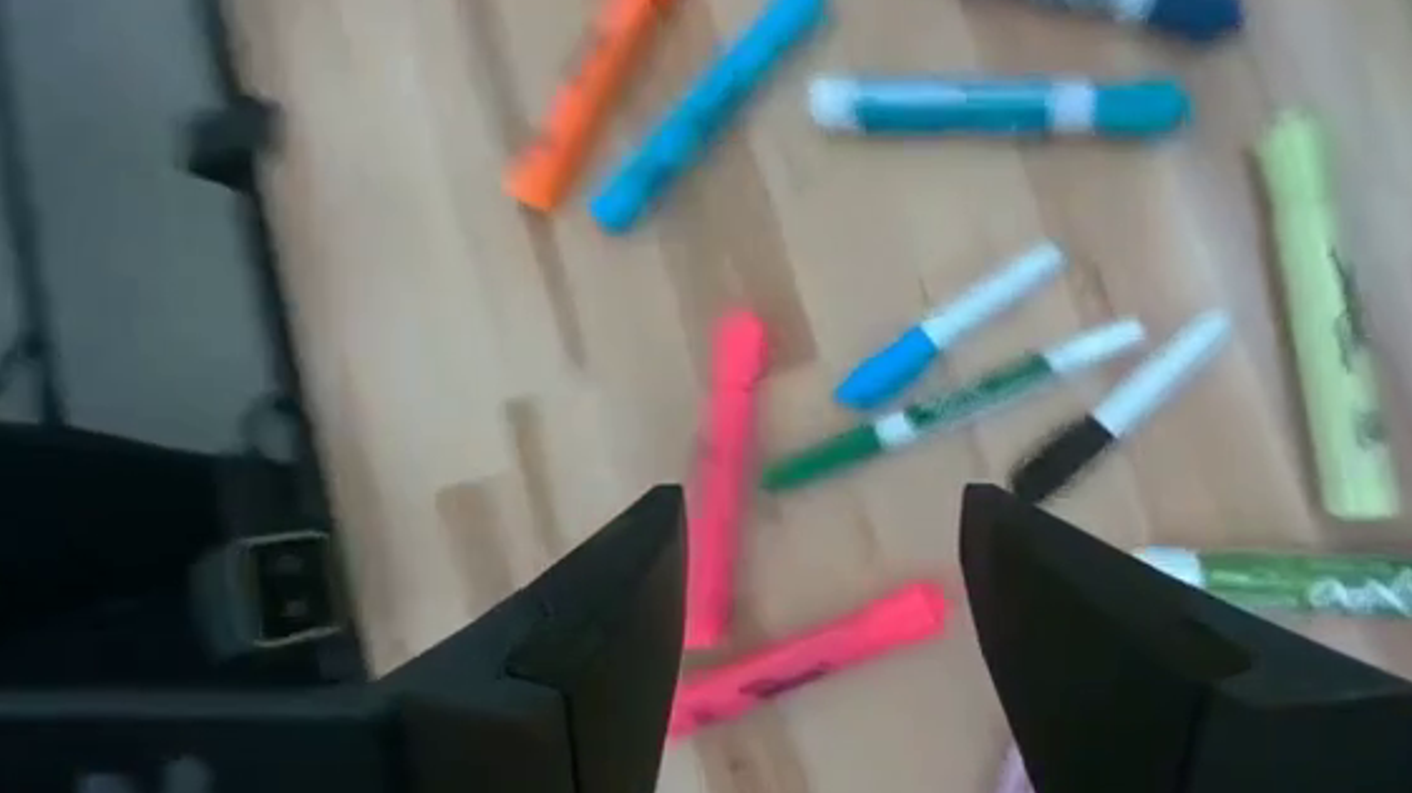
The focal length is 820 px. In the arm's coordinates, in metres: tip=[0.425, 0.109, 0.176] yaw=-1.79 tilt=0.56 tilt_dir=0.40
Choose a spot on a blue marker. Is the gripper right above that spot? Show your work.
Blue marker: pixel (678, 142)
Going straight down, the gripper lands at: (957, 471)
Offset right in the picture ≈ -0.097 m
Offset up in the picture ≈ 0.121 m
Picture right, in the arm's axes = (cos(yaw), sin(yaw)) = (cos(-1.79), sin(-1.79)) = (-0.217, -0.976)
Picture up, in the arm's axes = (-sin(yaw), cos(yaw)) = (0.976, -0.217)
Move = offset right × picture right + offset up × picture up = -0.097 × (-0.217, -0.976) + 0.121 × (0.976, -0.217) = (0.139, 0.068) m
Goal = tip + move = (0.425, 0.109) + (0.139, 0.068) = (0.564, 0.177) m
Length of the move = √(0.139² + 0.068²) = 0.155 m
Lined up (within 0.02 m)? 0.155 ≥ 0.02, so no
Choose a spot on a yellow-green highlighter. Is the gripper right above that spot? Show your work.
Yellow-green highlighter: pixel (1360, 494)
Going straight down, the gripper lands at: (957, 471)
Offset right in the picture ≈ 0.112 m
Offset up in the picture ≈ -0.005 m
Picture right, in the arm's axes = (cos(yaw), sin(yaw)) = (cos(-1.79), sin(-1.79)) = (-0.217, -0.976)
Picture up, in the arm's axes = (-sin(yaw), cos(yaw)) = (0.976, -0.217)
Move = offset right × picture right + offset up × picture up = 0.112 × (-0.217, -0.976) + (-0.005) × (0.976, -0.217) = (-0.029, -0.108) m
Goal = tip + move = (0.425, 0.109) + (-0.029, -0.108) = (0.396, 0.001) m
Length of the move = √((-0.029)² + (-0.108)²) = 0.112 m
Lined up (within 0.02 m)? 0.112 ≥ 0.02, so no
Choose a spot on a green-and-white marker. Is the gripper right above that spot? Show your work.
Green-and-white marker: pixel (1108, 341)
Going straight down, the gripper lands at: (957, 471)
Offset right in the picture ≈ 0.049 m
Offset up in the picture ≈ 0.042 m
Picture right, in the arm's axes = (cos(yaw), sin(yaw)) = (cos(-1.79), sin(-1.79)) = (-0.217, -0.976)
Picture up, in the arm's axes = (-sin(yaw), cos(yaw)) = (0.976, -0.217)
Move = offset right × picture right + offset up × picture up = 0.049 × (-0.217, -0.976) + 0.042 × (0.976, -0.217) = (0.030, -0.057) m
Goal = tip + move = (0.425, 0.109) + (0.030, -0.057) = (0.455, 0.052) m
Length of the move = √(0.030² + (-0.057)²) = 0.064 m
Lined up (within 0.02 m)? 0.064 ≥ 0.02, so no
